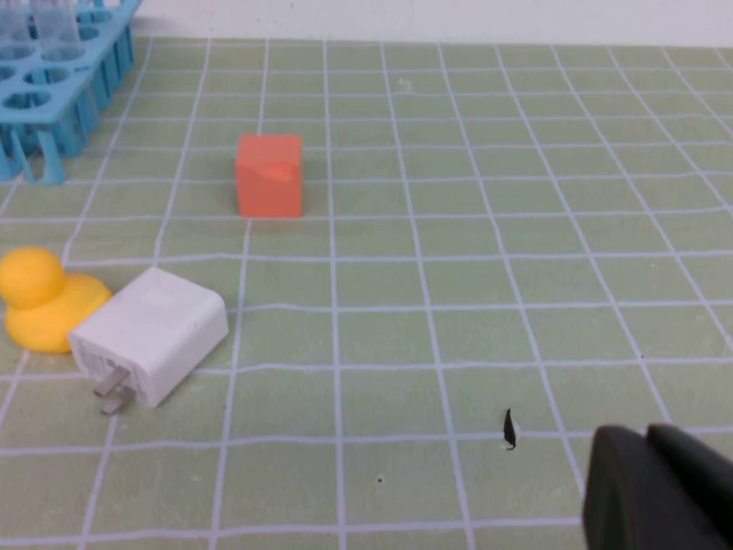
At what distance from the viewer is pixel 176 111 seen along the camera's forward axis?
536 mm

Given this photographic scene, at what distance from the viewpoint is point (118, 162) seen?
477mm

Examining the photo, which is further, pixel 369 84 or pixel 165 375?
pixel 369 84

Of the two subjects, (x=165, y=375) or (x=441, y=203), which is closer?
(x=165, y=375)

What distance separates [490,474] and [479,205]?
205 mm

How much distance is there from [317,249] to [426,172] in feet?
0.377

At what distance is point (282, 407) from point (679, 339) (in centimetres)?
20.9

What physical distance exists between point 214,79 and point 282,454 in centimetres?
38.1

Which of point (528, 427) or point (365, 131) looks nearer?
point (528, 427)

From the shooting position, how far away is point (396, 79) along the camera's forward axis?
59.1 centimetres

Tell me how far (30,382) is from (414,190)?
0.845 feet

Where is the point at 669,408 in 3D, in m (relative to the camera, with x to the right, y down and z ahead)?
(0.147, 0.059, 0.328)

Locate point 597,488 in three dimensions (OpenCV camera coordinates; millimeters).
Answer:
(38, 32, 109)

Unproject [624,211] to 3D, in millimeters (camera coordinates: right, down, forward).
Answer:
(173, -47, 451)

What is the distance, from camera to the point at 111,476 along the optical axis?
0.291 metres

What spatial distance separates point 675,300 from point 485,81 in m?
0.282

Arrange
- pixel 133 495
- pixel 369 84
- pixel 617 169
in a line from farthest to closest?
1. pixel 369 84
2. pixel 617 169
3. pixel 133 495

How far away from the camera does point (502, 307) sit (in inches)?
14.84

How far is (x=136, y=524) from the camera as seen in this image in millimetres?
275

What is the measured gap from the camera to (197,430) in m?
0.309

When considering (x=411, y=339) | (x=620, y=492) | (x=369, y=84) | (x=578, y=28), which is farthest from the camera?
(x=578, y=28)

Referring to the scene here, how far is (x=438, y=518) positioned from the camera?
0.280 metres

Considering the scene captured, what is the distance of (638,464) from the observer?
9.7 cm
